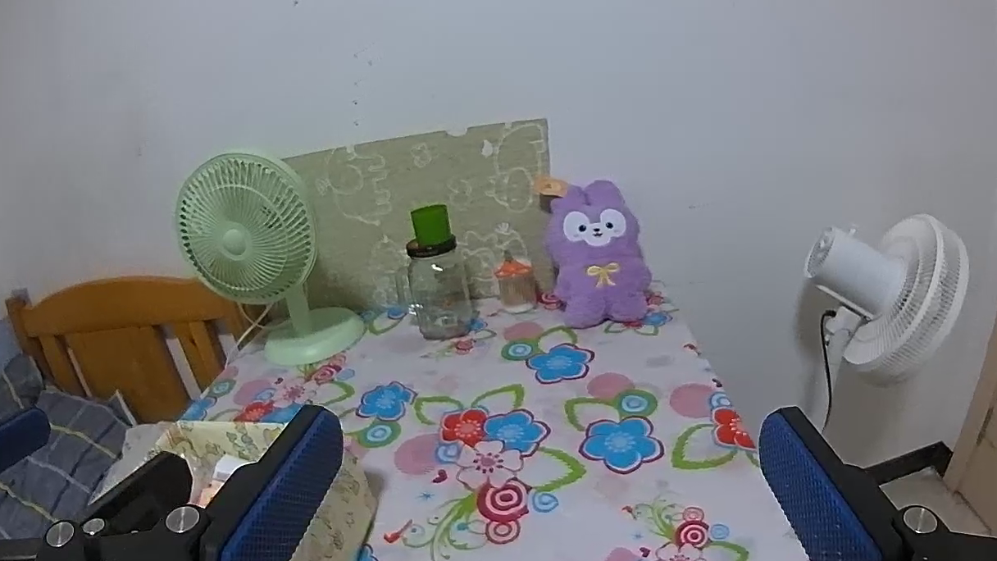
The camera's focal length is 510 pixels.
If I stand where the camera is, which way do I move my hand to go from the purple plush located at (592,239) to the green desk fan located at (246,225), left or right?
A. right
B. left
B
If you number the objects in this photo along a horizontal line so that the purple plush located at (592,239) gets a smaller number than the white fan located at (902,291), do you start counting from the right or left?
A. left
B. right
A
A curtain drawn sideways across the camera's view hides the green desk fan located at (246,225) sooner than the white fan located at (902,291). Was it drawn from the right or left?
A. left
B. right
A
